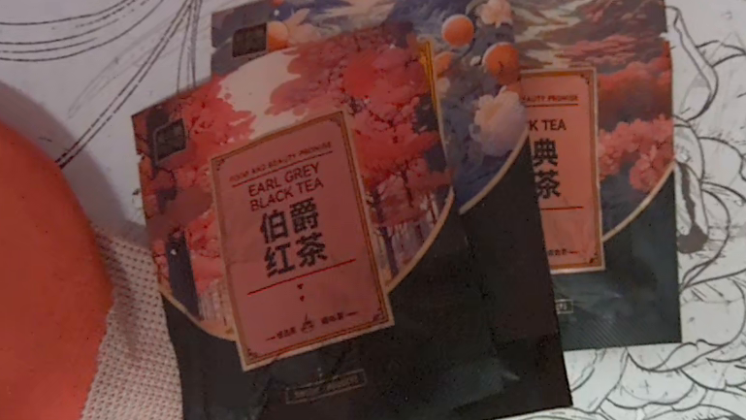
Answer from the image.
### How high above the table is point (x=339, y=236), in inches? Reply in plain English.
Its height is 0.9 inches.

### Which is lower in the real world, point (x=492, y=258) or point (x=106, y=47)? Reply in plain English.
Point (x=106, y=47) is lower.

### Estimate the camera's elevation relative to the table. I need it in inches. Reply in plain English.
The camera is at 6.9 inches.

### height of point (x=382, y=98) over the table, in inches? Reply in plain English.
Its height is 0.6 inches.

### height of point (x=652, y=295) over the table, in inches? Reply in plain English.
It's 0.0 inches up.

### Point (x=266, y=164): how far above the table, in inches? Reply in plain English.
Its height is 0.6 inches.

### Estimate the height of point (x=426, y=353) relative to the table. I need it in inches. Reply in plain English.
Its height is 1.0 inches.

